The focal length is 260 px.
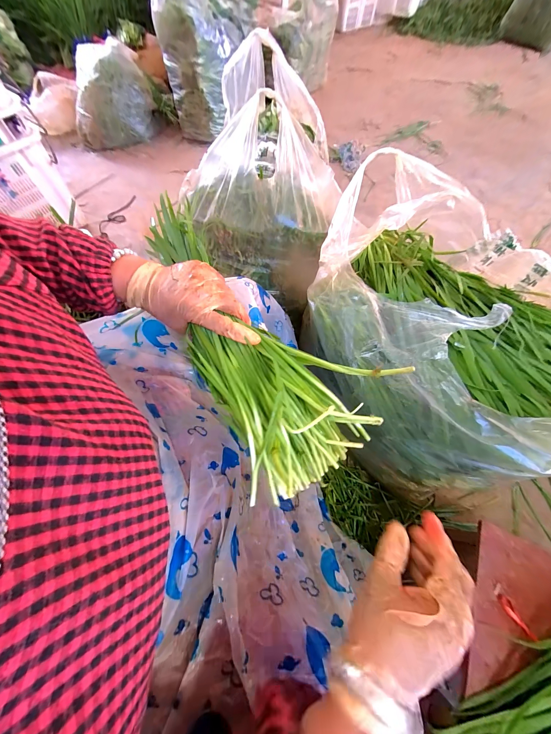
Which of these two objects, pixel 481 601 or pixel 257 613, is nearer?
pixel 257 613

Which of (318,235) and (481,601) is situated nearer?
(481,601)

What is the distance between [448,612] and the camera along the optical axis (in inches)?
7.75

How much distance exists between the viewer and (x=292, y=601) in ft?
1.052

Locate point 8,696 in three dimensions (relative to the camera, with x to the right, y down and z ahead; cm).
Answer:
(-11.0, 13.6, 10.8)

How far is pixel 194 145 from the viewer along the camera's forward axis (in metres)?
1.653

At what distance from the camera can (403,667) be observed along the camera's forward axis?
185 millimetres

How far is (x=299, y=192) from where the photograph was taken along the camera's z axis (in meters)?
0.594

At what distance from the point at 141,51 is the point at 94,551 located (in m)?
2.515

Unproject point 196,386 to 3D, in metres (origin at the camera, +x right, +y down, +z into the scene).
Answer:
(-0.132, 0.032, 0.437)

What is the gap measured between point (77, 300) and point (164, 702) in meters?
0.426

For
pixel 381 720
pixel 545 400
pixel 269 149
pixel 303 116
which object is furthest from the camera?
pixel 303 116

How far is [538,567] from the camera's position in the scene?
40.6cm

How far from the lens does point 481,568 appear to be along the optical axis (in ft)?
1.333

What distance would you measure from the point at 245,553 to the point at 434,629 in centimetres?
21.5

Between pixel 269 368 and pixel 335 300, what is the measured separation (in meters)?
0.238

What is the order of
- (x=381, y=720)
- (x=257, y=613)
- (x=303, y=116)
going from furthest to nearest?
1. (x=303, y=116)
2. (x=257, y=613)
3. (x=381, y=720)

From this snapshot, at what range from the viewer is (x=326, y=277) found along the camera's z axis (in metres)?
0.491

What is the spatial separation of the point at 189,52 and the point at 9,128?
0.914 meters

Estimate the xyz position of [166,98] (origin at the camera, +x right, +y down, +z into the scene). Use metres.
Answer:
(-0.647, -1.588, 1.559)

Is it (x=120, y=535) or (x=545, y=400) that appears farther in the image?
(x=545, y=400)

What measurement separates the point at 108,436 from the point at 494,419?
0.424m

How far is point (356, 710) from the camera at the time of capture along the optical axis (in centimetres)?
17.2
